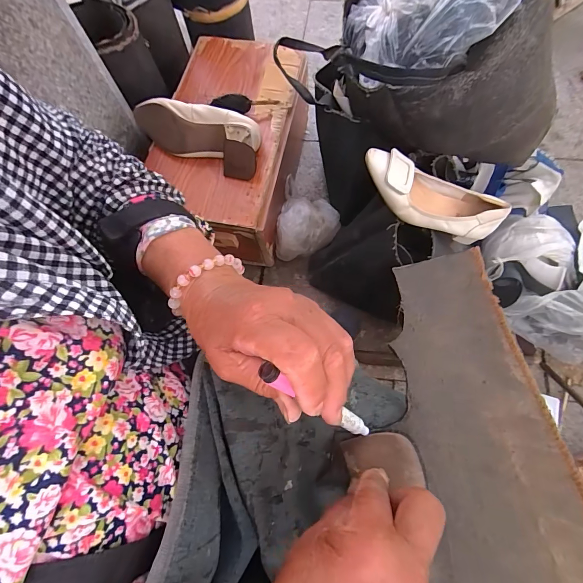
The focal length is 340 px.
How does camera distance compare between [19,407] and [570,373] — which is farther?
[570,373]

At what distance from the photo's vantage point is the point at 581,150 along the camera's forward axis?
0.756 meters

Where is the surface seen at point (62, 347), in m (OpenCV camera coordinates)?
(-0.117, 0.029, 0.183)

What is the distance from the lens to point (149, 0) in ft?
2.337

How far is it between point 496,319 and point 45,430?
28.9cm

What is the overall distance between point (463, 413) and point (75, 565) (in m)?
0.249

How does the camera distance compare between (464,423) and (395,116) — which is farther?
(395,116)

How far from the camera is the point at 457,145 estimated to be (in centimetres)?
50.7

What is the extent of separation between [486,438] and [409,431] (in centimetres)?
5.2

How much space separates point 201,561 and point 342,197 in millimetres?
609

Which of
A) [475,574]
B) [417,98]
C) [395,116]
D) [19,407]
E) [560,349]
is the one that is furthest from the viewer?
[560,349]

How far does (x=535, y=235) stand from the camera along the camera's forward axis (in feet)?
1.922

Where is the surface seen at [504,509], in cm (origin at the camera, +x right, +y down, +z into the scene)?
(14.0, 14.3, 21.8)

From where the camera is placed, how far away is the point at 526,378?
9.48 inches

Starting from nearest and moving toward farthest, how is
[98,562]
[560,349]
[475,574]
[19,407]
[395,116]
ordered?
[19,407]
[98,562]
[475,574]
[395,116]
[560,349]

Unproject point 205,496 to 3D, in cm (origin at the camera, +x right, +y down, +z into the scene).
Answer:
(-5.6, 13.5, 23.0)

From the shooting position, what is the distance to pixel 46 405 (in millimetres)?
171

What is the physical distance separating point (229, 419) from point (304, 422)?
59mm

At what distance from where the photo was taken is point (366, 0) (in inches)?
18.49

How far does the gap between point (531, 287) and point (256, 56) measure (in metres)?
0.712

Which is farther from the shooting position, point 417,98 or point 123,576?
point 417,98

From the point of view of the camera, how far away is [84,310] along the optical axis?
17.2 centimetres

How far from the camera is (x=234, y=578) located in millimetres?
234
